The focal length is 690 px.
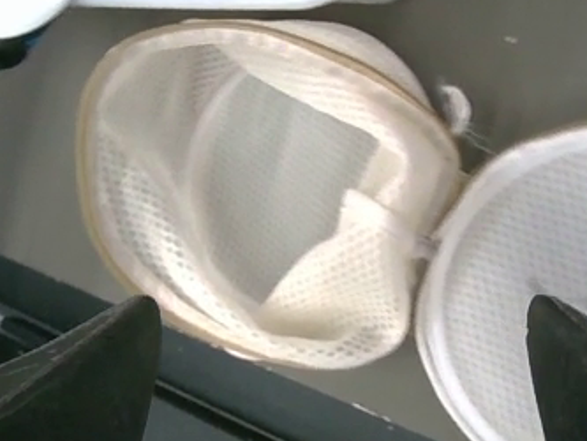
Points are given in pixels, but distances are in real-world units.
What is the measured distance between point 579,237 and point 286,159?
0.460ft

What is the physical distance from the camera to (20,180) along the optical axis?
502 millimetres

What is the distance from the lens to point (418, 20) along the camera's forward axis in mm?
345

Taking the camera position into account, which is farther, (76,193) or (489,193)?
(76,193)

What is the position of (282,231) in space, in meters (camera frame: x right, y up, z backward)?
(-0.004, -0.005, -0.336)

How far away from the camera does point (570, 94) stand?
0.302 meters

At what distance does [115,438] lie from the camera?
4.86 inches

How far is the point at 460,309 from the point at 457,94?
0.104 m

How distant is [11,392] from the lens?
0.094m

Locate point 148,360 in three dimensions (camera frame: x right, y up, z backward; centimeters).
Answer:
(-2.9, -2.8, -14.3)

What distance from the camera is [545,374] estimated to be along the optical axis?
5.19 inches

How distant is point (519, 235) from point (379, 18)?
13.6 cm

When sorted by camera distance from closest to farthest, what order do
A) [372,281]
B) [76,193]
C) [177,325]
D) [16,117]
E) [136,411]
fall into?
[136,411] → [372,281] → [177,325] → [76,193] → [16,117]

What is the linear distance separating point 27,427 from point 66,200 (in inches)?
15.84

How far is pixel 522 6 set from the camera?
0.317 meters

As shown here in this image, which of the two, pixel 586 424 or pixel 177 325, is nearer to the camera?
pixel 586 424

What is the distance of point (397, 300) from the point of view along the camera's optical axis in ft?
0.966

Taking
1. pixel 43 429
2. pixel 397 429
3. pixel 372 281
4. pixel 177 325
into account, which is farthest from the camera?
pixel 397 429

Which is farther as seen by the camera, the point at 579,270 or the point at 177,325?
the point at 177,325

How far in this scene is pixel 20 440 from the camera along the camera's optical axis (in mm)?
90

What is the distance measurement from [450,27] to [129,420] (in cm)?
26.7

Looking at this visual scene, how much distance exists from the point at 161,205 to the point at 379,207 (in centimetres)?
10.0

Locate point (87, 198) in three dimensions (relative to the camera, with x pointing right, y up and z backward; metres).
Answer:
(-0.085, 0.009, -0.297)
